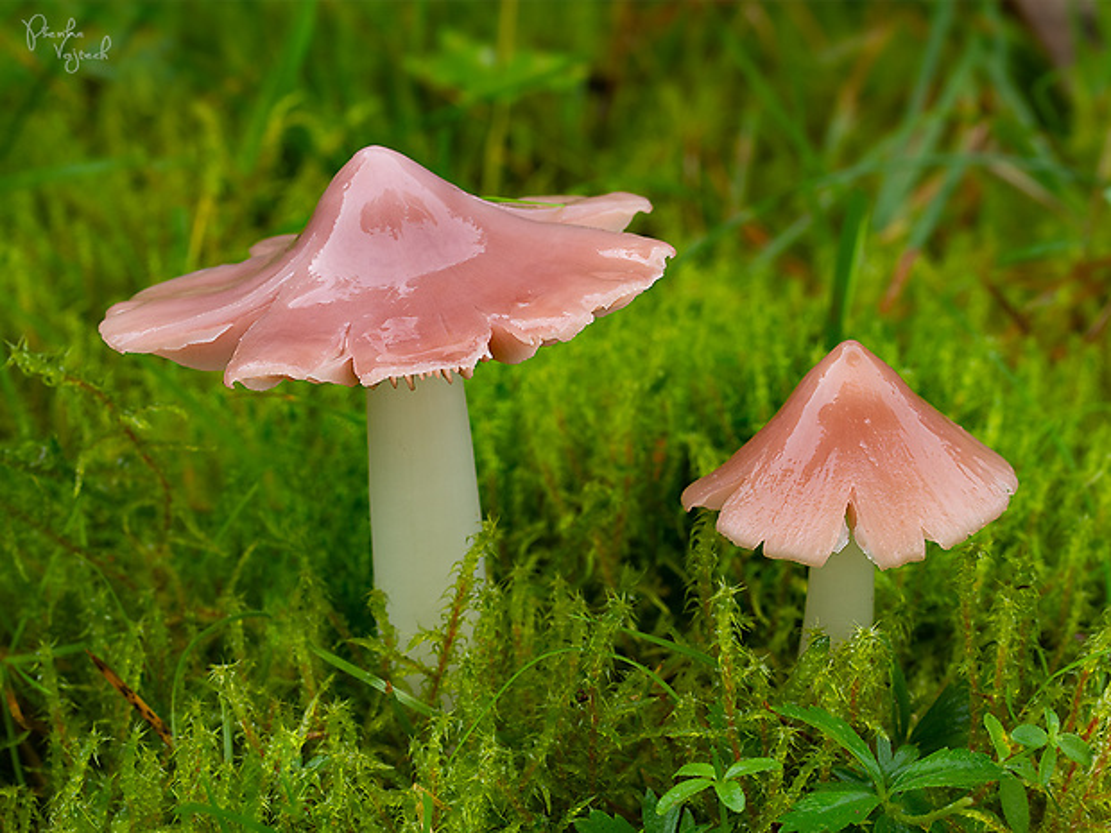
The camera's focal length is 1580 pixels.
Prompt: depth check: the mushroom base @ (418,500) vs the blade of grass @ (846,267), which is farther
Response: the blade of grass

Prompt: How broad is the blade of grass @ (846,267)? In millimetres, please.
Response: roughly 3 millimeters

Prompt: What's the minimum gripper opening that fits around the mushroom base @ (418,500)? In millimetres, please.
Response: roughly 11 millimeters

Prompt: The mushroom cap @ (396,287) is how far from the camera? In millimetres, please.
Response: roughly 145 millimeters

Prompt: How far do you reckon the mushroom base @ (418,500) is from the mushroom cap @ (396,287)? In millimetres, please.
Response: roughly 27 millimeters

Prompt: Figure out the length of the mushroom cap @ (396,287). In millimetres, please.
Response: roughly 53 millimeters

